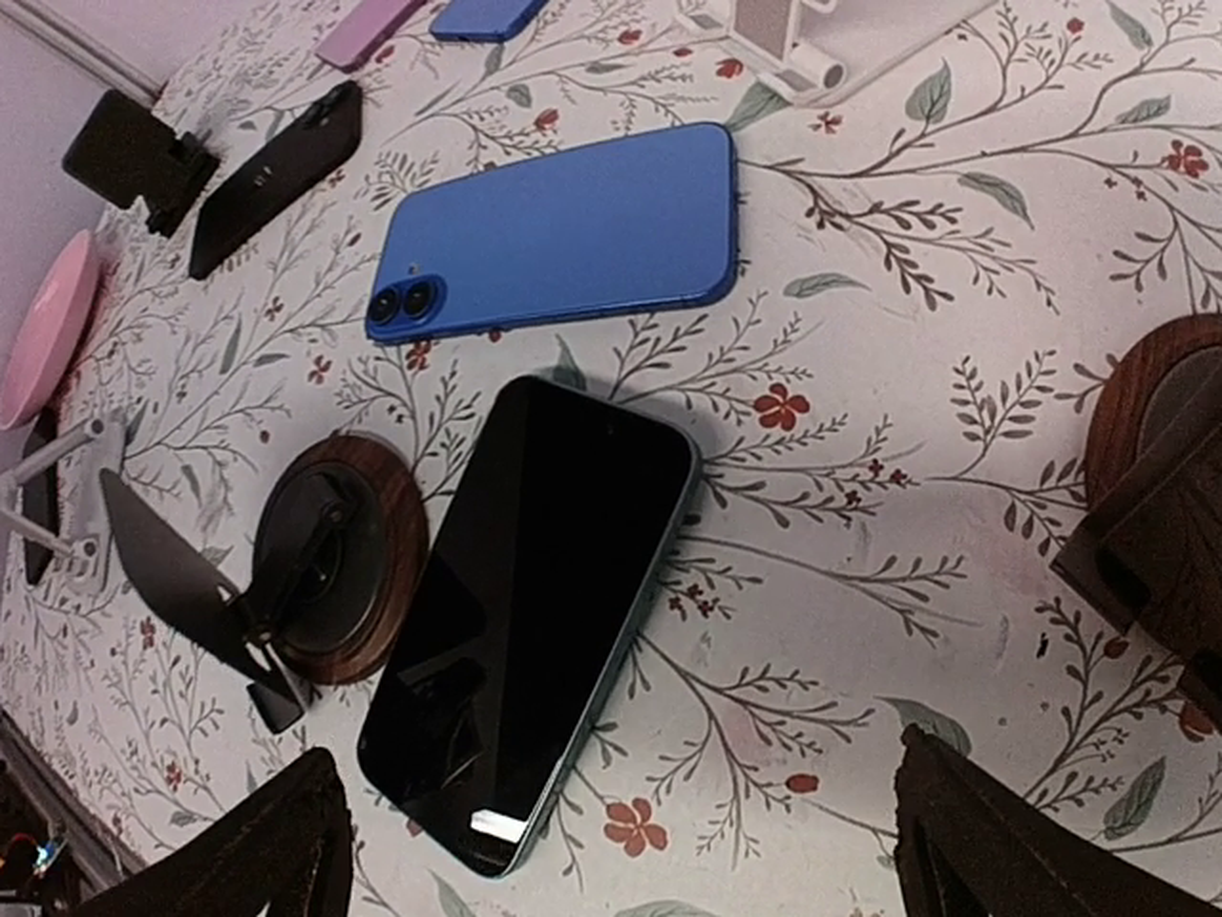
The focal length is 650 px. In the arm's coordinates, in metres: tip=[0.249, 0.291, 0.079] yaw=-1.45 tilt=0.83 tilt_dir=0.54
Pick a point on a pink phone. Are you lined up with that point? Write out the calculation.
Pink phone: at (350, 46)
Going straight down, the gripper lands at: (735, 729)
Error right in the image ≈ -0.200 m
Error up in the image ≈ 0.368 m
Image right, in the arm's axes = (cos(yaw), sin(yaw)) = (cos(-1.45), sin(-1.45)) = (0.121, -0.993)
Image up, in the arm's axes = (-sin(yaw), cos(yaw)) = (0.993, 0.121)
Move = error right × image right + error up × image up = -0.200 × (0.121, -0.993) + 0.368 × (0.993, 0.121) = (0.341, 0.243) m
New position = tip + move = (0.249, 0.291) + (0.341, 0.243) = (0.590, 0.534) m
Length of the move = √(0.341² + 0.243²) = 0.419 m
Lined up (within 0.02 m)? 0.419 ≥ 0.02, so no
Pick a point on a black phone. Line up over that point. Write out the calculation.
Black phone: at (319, 142)
Going straight down, the gripper lands at: (735, 729)
Error right in the image ≈ -0.200 m
Error up in the image ≈ 0.281 m
Image right, in the arm's axes = (cos(yaw), sin(yaw)) = (cos(-1.45), sin(-1.45)) = (0.121, -0.993)
Image up, in the arm's axes = (-sin(yaw), cos(yaw)) = (0.993, 0.121)
Move = error right × image right + error up × image up = -0.200 × (0.121, -0.993) + 0.281 × (0.993, 0.121) = (0.255, 0.233) m
New position = tip + move = (0.249, 0.291) + (0.255, 0.233) = (0.504, 0.524) m
Length of the move = √(0.255² + 0.233²) = 0.345 m
Lined up before the move (within 0.02 m)? 0.345 ≥ 0.02, so no
